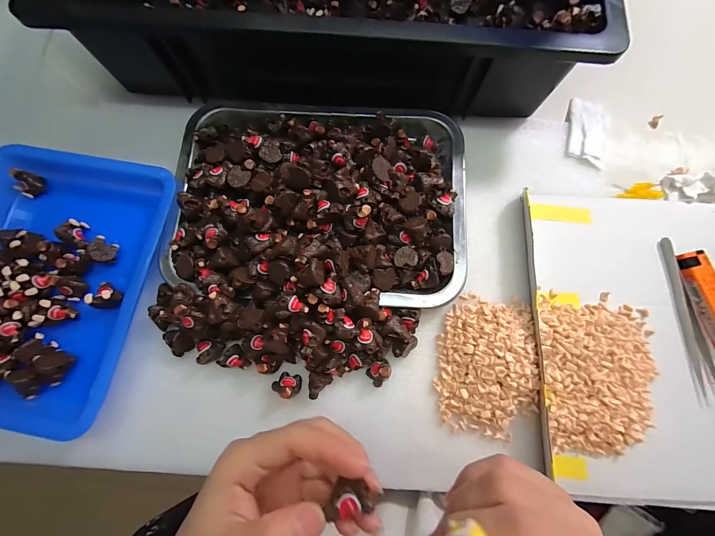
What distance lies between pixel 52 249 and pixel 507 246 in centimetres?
39.3

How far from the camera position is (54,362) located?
23.4cm

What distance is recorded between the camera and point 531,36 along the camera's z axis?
0.24m

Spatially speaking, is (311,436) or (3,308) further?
(3,308)

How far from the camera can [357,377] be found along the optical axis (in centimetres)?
24.6

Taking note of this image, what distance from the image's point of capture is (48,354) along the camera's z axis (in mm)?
236

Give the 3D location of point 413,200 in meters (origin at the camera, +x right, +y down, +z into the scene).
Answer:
(0.046, -0.056, 0.250)

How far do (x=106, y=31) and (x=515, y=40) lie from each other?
36.0 cm

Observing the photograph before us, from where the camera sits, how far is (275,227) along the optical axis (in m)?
0.24

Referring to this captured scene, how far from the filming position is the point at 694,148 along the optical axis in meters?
0.30

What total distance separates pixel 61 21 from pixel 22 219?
0.18 meters

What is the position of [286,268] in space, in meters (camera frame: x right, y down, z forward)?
(-0.052, 0.000, 0.221)

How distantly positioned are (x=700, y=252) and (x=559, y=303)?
0.427 feet

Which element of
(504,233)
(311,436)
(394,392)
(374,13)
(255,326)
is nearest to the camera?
(311,436)

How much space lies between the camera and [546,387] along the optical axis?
0.761 ft

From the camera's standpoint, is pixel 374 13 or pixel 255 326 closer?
pixel 255 326

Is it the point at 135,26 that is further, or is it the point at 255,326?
the point at 135,26

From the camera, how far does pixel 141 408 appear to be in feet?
0.79

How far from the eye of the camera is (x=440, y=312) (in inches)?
10.22

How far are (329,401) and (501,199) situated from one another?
23.8 centimetres

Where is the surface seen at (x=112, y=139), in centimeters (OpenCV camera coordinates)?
(-25.1, -13.2, 30.8)

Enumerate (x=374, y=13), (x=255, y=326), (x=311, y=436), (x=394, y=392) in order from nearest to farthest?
(x=311, y=436) → (x=255, y=326) → (x=394, y=392) → (x=374, y=13)

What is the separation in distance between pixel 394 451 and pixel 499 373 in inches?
4.00
